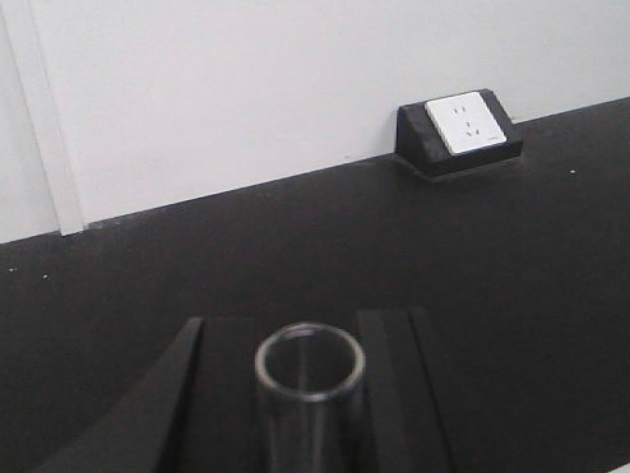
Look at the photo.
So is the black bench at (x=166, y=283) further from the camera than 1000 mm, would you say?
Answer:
no
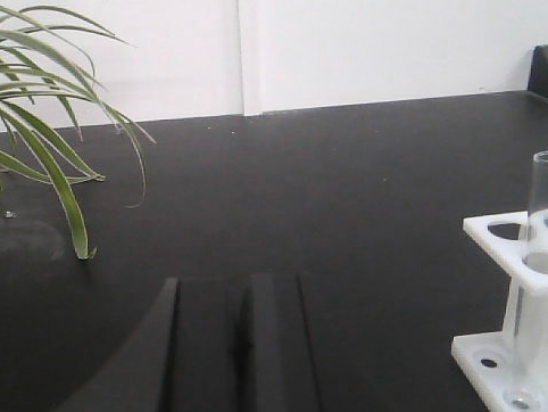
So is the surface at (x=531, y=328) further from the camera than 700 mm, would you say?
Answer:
no
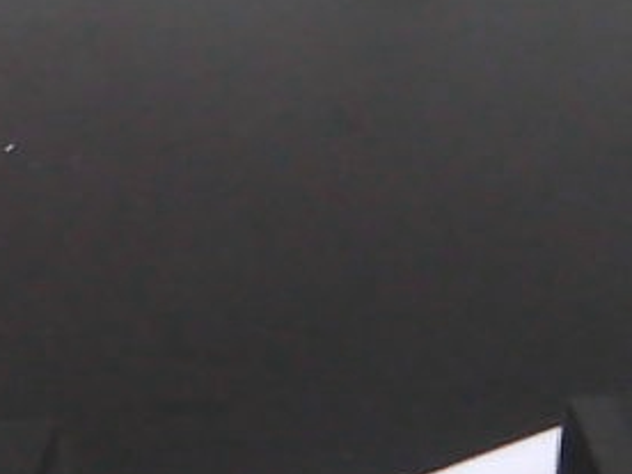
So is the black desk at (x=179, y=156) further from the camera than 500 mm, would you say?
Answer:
no
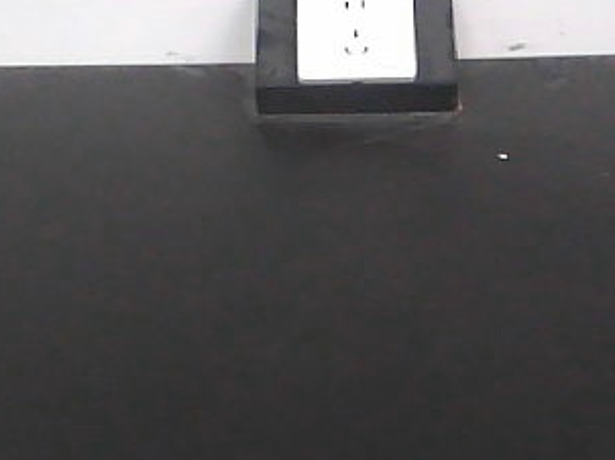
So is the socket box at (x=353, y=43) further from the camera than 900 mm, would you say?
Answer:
no
